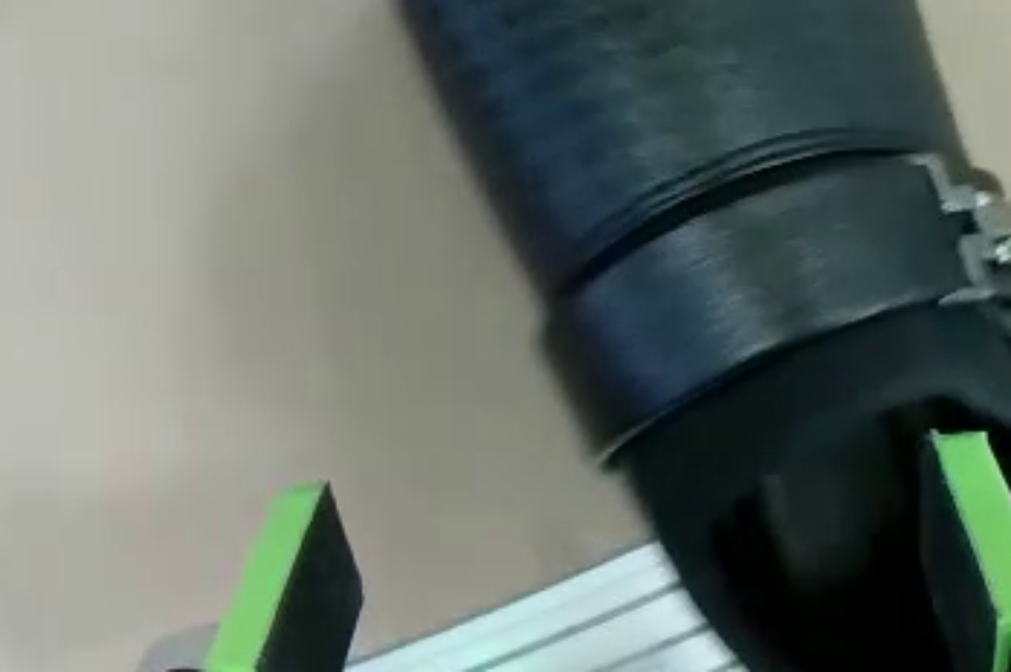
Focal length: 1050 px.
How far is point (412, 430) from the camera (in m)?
0.235
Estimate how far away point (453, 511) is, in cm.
24.3
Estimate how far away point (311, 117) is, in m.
0.208
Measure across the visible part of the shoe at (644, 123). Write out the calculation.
Actual span ≈ 7.6 cm
Edge pixels: (486, 193), (915, 3)
Span in pixels = √((915 − 486)² + (193 − 3)²) = 469 px
